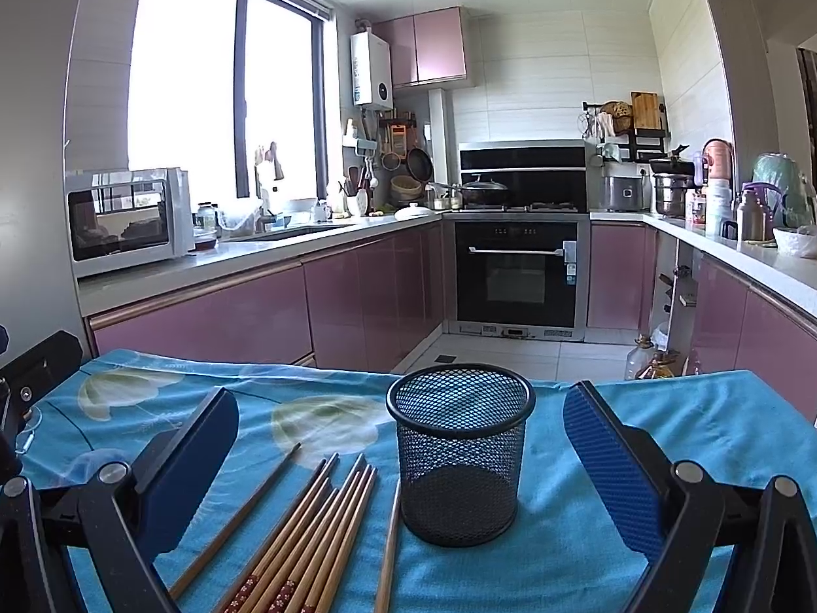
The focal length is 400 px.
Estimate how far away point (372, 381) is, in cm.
45.0
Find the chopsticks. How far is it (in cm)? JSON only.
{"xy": [299, 552], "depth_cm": 20.9}
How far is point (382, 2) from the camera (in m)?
2.343
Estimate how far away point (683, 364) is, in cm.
134.0
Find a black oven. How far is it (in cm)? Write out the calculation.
Position in the image: (517, 273)
Edges: (456, 275), (579, 278)
Span in pixels = √((579 - 456)² + (278 - 275)²) = 123 px
Physical span ≈ 76.8 cm
Depth = focal length × physical span / span in pixels = 400 × 76.8 / 123 = 249.8 cm
